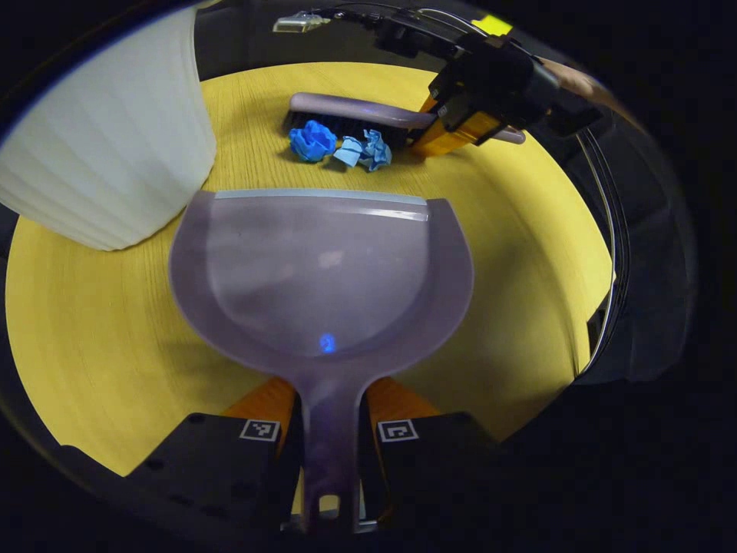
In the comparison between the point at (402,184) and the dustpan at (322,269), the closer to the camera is the dustpan at (322,269).
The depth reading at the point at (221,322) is 129 mm.
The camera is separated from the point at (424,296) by 171 mm.
